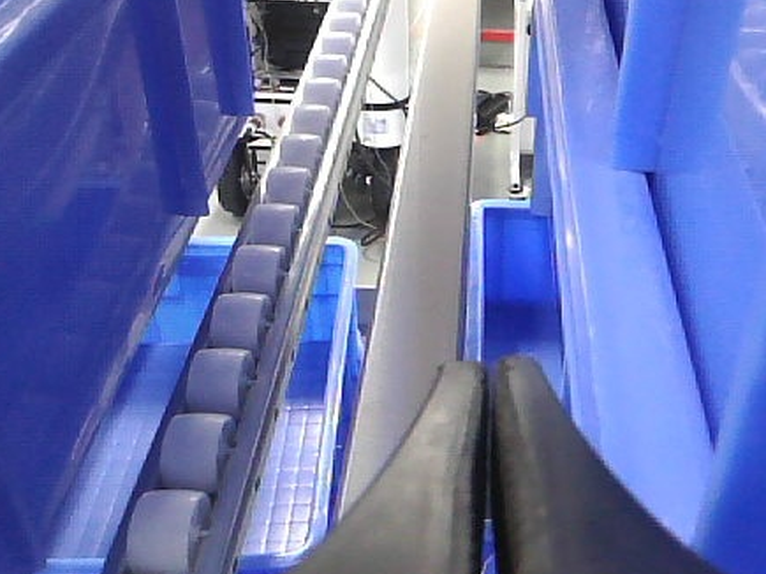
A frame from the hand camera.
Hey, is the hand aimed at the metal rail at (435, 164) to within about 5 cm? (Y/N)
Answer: N
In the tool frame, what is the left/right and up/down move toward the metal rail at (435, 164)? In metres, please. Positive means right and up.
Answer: (-0.026, -0.089)
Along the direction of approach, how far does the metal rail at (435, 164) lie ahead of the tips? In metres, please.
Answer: 0.379
